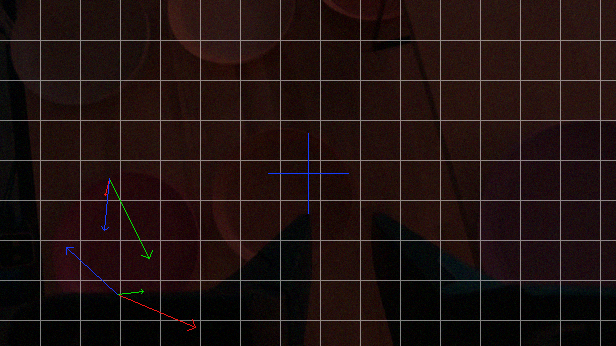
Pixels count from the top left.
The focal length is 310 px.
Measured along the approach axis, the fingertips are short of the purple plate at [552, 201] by 151 mm.
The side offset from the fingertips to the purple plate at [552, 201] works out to 200 mm right.
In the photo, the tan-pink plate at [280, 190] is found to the left of the gripper.
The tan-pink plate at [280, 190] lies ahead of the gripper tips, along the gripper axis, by 299 mm.
